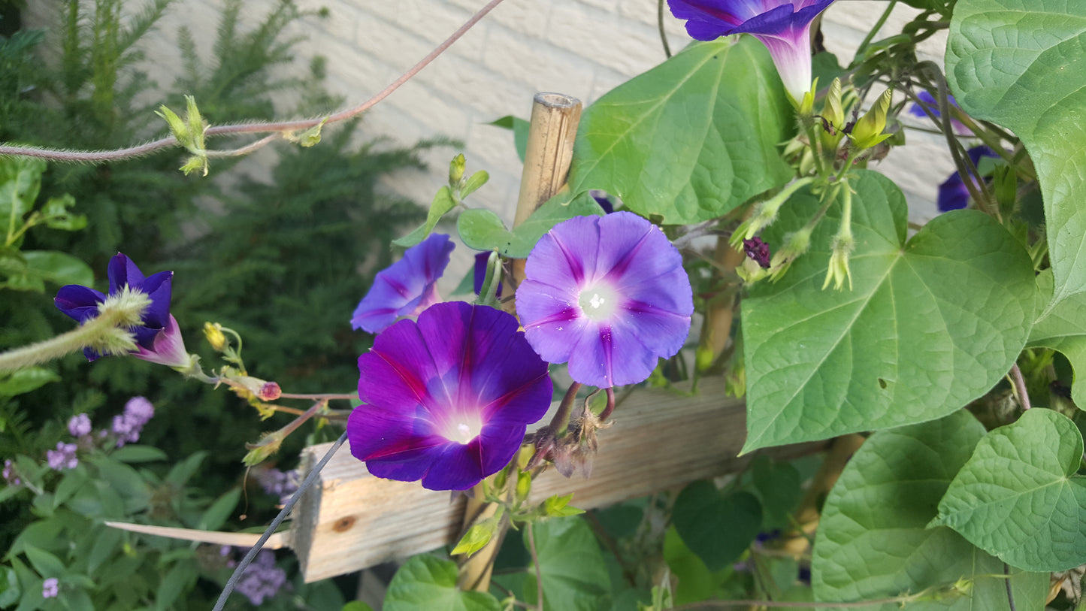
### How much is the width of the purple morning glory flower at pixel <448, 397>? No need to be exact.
Probably around 7 cm.

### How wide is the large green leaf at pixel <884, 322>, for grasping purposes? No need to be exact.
My estimate is 11 cm.

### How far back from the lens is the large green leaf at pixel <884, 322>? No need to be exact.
Its depth is about 32 cm.

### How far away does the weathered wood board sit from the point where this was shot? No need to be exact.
38 cm or so.

